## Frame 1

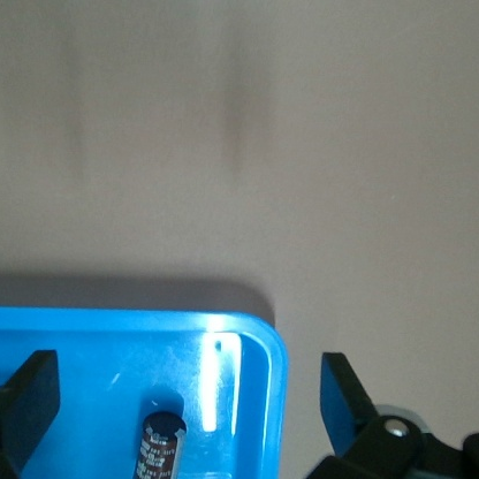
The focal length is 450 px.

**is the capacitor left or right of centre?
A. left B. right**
A

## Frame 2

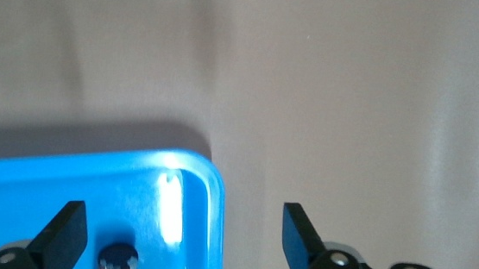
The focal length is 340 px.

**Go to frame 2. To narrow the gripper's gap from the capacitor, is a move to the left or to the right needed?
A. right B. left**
B

